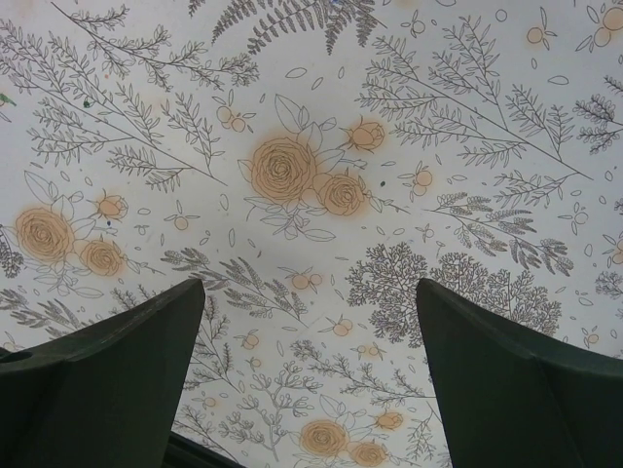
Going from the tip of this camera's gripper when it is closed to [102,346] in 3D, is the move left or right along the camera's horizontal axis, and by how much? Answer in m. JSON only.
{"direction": "left", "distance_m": 0.043}

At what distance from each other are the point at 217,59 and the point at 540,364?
0.723 ft

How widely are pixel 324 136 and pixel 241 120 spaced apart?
51 mm

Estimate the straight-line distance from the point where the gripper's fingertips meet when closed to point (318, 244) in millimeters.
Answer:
109

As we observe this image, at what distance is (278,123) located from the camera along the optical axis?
0.232 meters

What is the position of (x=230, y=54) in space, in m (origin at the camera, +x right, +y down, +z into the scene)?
(-0.047, -0.106, 0.220)

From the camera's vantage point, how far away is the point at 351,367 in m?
0.288

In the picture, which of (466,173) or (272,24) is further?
(466,173)

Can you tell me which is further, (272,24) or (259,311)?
(259,311)

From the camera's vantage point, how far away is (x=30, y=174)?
247 mm

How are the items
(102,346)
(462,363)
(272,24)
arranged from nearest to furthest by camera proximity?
(102,346)
(462,363)
(272,24)

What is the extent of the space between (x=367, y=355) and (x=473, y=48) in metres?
0.213

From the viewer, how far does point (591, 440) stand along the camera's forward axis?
59 mm

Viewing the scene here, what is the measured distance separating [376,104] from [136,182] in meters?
0.159

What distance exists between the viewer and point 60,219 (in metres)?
0.257

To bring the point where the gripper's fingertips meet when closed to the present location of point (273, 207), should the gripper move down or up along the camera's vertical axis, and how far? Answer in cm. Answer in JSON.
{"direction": "up", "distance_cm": 3.9}

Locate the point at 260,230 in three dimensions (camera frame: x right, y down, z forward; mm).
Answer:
(-34, -5, 255)

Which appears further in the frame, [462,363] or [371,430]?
[371,430]

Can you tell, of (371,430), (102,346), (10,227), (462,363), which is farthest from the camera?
(371,430)

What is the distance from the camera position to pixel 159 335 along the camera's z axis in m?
0.107

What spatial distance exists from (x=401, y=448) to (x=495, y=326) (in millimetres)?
267

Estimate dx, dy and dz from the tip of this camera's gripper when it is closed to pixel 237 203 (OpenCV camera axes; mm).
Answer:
(-47, -42, 100)

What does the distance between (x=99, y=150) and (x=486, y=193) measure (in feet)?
0.810

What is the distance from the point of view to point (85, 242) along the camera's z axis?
0.858 ft

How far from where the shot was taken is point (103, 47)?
0.724ft

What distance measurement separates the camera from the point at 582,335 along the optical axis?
0.896 feet

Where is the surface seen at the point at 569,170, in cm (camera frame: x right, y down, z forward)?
(16.0, -4.2, 23.5)
